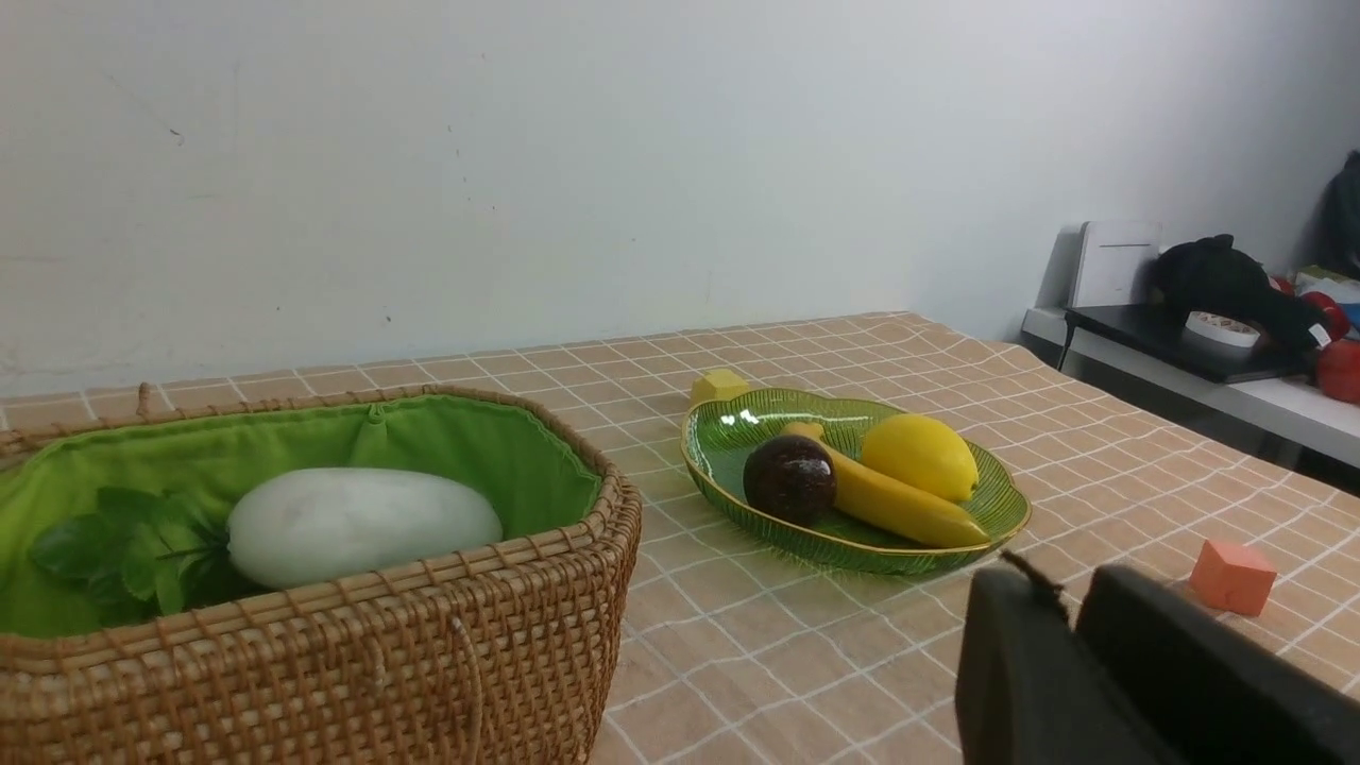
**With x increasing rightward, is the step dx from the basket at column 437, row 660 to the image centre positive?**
yes

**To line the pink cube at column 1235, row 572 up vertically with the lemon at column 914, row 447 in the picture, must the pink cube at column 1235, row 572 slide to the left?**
yes

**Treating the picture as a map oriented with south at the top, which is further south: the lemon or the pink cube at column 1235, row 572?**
the lemon

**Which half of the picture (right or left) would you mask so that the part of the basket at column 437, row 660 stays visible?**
right

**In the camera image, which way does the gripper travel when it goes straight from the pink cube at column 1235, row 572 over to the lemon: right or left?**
left

